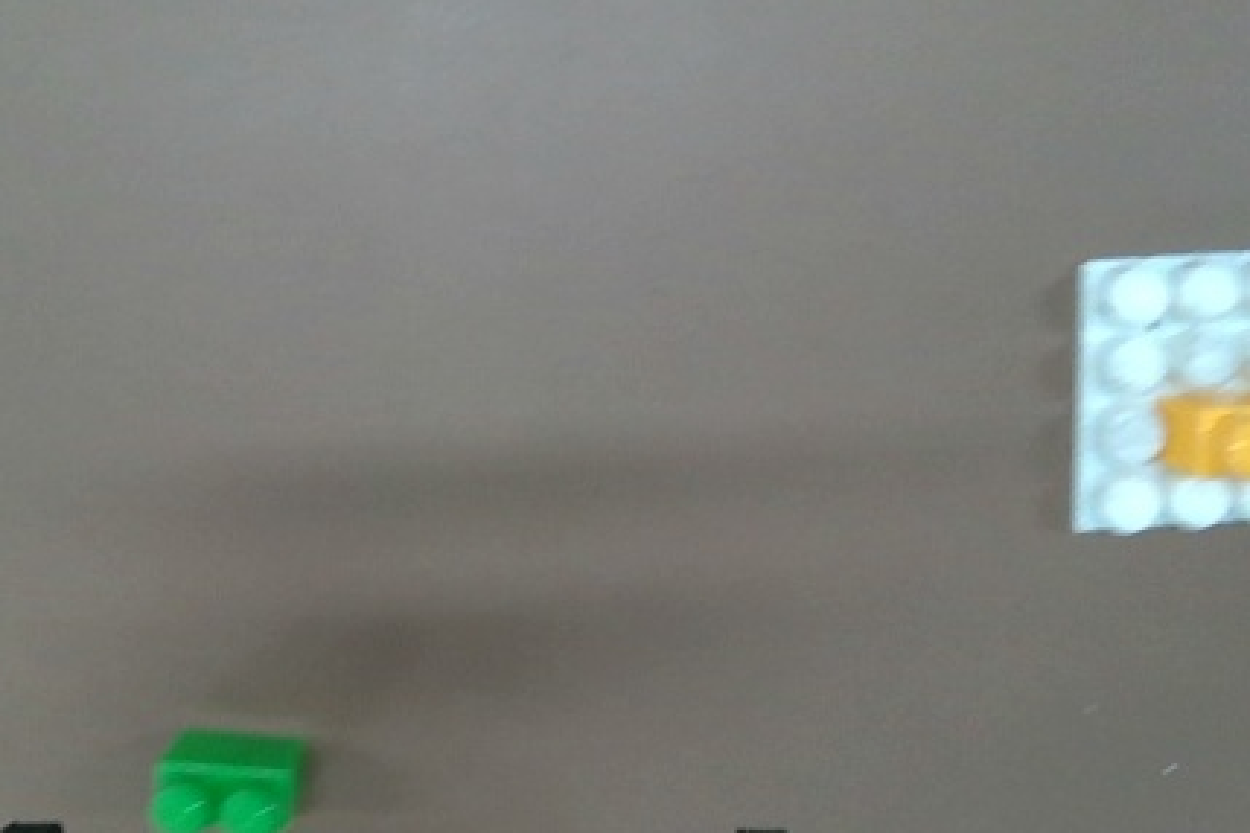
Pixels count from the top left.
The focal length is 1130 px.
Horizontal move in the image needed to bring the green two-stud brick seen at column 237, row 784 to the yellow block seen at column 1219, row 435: right.
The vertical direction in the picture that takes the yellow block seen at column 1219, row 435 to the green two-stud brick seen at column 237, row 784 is down.
